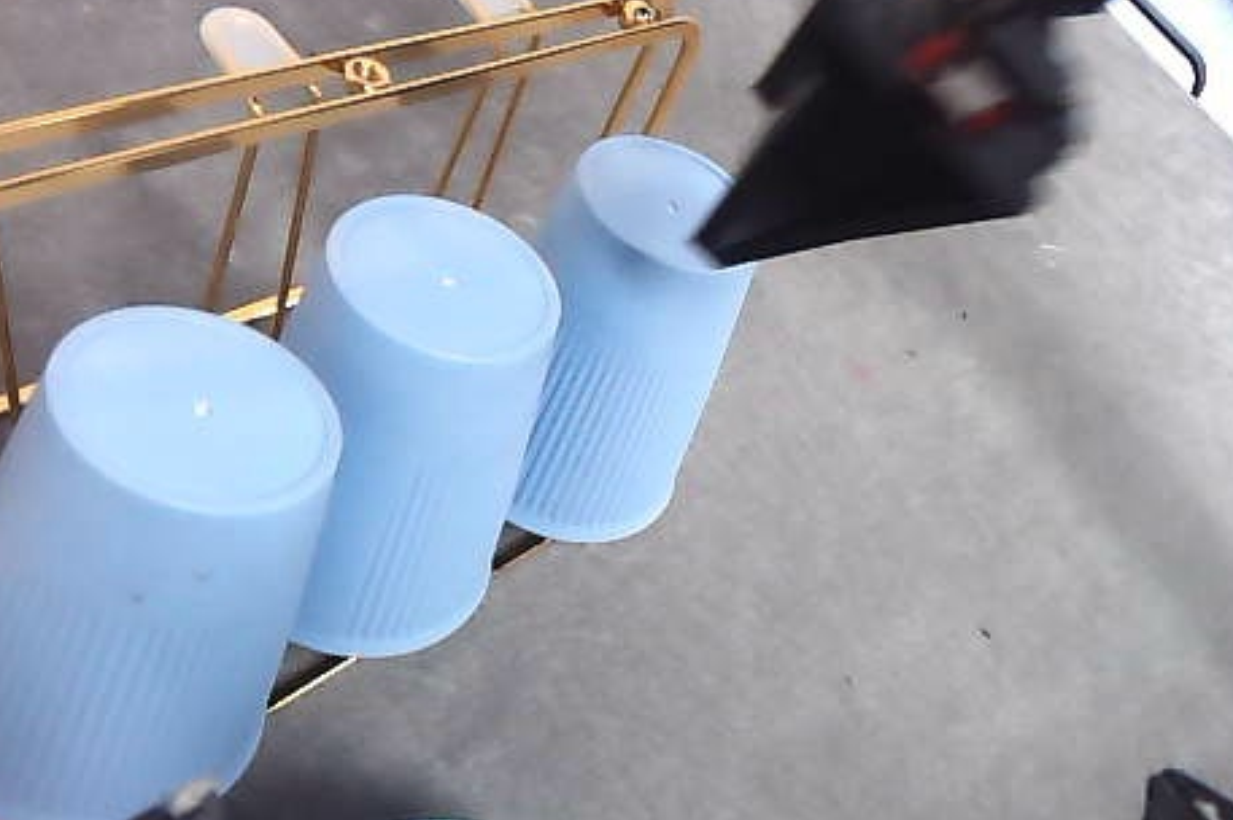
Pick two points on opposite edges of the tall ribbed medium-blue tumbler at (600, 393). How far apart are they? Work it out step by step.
True size: about 12.4 cm
Edge pixels: (553, 535), (682, 149)
Size in pixels = sqrt((682 - 553)^2 + (535 - 149)^2) = 407 px
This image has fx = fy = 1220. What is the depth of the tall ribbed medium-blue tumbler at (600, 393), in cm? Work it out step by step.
Distance = focal length * true size / size in pixels = 1220 * 12.4 / 407 = 37.2 cm
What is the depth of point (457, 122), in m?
0.55
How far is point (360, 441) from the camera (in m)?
0.29
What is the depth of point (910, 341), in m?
0.60
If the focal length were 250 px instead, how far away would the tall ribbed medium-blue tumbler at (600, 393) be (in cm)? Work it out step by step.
Distance = focal length * true size / size in pixels = 250 * 12.4 / 407 = 7.6 cm
